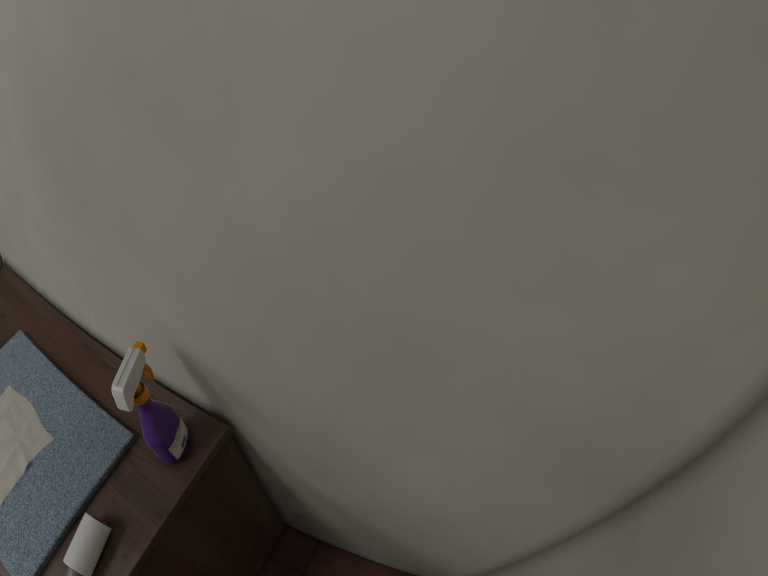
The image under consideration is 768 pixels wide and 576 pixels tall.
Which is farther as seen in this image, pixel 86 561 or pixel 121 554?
pixel 121 554

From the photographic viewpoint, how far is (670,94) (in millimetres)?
138

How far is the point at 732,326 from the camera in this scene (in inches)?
7.53

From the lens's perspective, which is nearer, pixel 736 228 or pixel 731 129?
pixel 731 129

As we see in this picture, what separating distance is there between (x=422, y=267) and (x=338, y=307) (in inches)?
3.67

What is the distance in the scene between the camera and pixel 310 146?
23.8 cm

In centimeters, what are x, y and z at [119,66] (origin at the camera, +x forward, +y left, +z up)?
(24.3, 24.4, 20.4)

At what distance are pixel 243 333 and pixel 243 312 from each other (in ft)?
0.13

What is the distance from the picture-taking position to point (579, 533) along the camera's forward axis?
17.88 inches

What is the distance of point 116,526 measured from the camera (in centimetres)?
42.1

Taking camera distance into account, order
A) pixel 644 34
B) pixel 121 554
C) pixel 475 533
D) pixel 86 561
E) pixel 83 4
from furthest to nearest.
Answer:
pixel 475 533
pixel 121 554
pixel 86 561
pixel 83 4
pixel 644 34

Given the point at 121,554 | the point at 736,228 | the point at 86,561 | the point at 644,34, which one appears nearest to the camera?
the point at 644,34

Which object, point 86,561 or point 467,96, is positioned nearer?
point 467,96

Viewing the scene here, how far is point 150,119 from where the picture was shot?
0.27 m

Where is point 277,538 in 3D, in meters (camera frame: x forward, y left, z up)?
(1.104, 0.383, -0.901)

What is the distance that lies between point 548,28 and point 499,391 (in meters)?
0.28

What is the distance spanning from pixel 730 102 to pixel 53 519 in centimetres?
94.1

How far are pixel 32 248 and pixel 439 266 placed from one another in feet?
3.12

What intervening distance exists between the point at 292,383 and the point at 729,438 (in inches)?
19.48

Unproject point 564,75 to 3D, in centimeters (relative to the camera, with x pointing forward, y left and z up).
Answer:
(15.8, -9.4, 11.0)

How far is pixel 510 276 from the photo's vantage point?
24.4cm

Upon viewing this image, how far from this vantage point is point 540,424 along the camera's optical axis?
1.066ft

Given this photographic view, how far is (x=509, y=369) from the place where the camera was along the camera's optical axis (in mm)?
296
